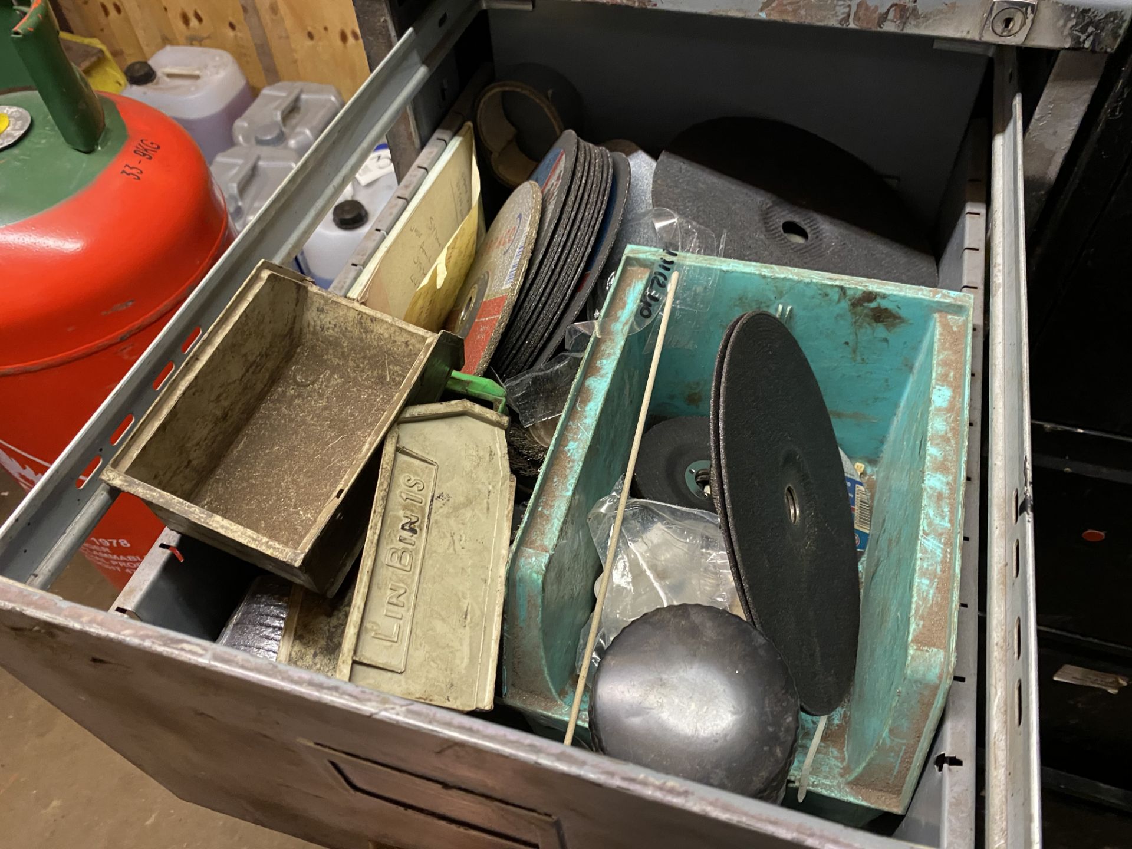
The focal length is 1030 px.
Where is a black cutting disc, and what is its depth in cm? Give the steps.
Pixel: (786, 506)
Edge pixels: (749, 312), (823, 713)
Apparent span = sqrt((823 - 749)**2 + (713 - 312)**2) = 408 px
Actual span ~ 21.3 cm
Distance from the camera = focal length * actual span / apparent span = 1030 * 21.3 / 408 = 53.8 cm
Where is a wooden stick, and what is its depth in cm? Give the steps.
Pixel: (621, 513)
Edge pixels: (566, 744), (675, 272)
Apparent span = sqrt((675 - 566)**2 + (744 - 272)**2) = 484 px
Actual span ~ 24.7 cm
Distance from the camera = focal length * actual span / apparent span = 1030 * 24.7 / 484 = 52.6 cm
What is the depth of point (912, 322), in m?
0.608
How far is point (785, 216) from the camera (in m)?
0.714
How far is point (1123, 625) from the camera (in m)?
0.769
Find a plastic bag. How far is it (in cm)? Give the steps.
Pixel: (658, 564)
Edge pixels: (579, 641), (721, 532)
Apparent span = sqrt((721 - 579)**2 + (641 - 532)**2) = 179 px
Actual span ~ 10.5 cm
Distance from the camera = focal length * actual span / apparent span = 1030 * 10.5 / 179 = 60.4 cm
